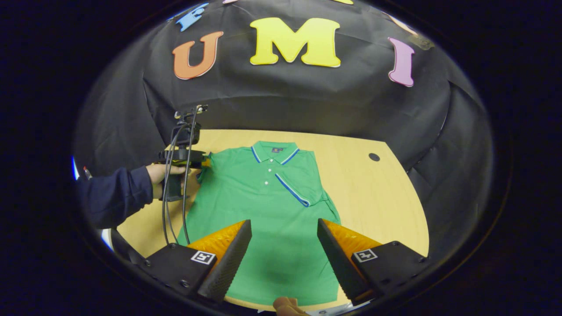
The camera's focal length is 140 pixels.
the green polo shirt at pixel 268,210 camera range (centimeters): 33
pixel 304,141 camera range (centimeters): 59
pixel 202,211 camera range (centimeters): 31
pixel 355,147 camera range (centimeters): 56
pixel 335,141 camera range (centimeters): 59
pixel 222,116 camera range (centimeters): 61
